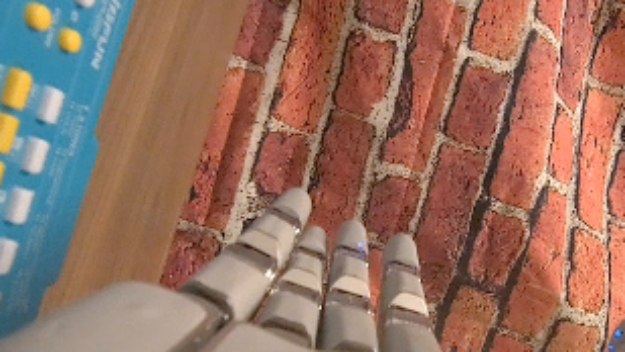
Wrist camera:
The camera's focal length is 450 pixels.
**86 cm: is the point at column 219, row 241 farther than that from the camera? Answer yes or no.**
no

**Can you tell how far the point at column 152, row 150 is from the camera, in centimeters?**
40.2 cm

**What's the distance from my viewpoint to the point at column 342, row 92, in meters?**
0.562 m

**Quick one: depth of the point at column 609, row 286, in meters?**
0.520 m

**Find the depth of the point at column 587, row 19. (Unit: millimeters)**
589 mm

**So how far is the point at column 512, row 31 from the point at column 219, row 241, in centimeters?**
41.8 cm

